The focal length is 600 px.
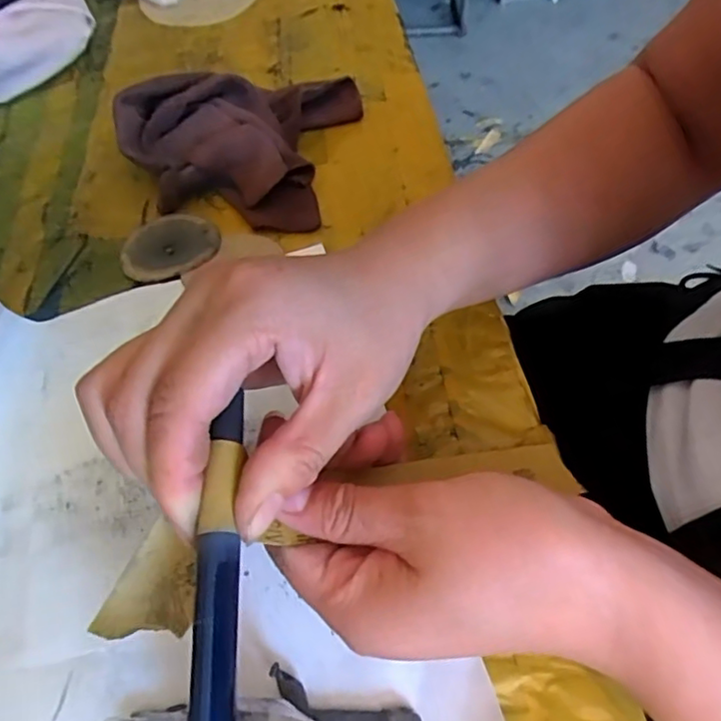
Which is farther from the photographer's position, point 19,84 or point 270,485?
point 19,84

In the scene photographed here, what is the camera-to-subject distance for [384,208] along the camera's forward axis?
0.381 meters

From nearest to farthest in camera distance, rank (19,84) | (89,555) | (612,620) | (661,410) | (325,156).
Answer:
1. (612,620)
2. (89,555)
3. (661,410)
4. (325,156)
5. (19,84)

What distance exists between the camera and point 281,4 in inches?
20.37

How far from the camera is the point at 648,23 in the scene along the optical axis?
1644mm

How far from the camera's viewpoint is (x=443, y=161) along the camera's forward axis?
0.398m

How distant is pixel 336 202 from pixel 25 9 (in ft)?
1.030

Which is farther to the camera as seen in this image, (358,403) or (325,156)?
(325,156)

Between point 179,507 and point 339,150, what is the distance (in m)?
0.304

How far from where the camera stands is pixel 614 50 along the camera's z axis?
1.619 m

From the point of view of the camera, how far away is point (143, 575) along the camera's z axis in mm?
188

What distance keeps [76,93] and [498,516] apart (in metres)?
0.461

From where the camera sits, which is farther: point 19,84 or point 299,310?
point 19,84

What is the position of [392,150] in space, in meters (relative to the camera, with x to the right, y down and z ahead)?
(0.022, -0.143, 0.409)

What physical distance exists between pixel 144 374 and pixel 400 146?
28.7 cm

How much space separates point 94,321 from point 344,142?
20.6cm

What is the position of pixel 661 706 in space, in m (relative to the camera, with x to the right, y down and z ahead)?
(0.086, 0.099, 0.171)

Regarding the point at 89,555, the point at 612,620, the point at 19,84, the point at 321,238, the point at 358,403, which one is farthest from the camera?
the point at 19,84

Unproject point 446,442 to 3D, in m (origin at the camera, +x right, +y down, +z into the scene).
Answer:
(0.041, 0.039, 0.284)

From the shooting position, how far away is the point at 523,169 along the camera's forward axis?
291 mm

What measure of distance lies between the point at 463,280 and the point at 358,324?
72mm

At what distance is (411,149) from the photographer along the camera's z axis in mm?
405

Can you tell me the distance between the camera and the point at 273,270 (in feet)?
0.607
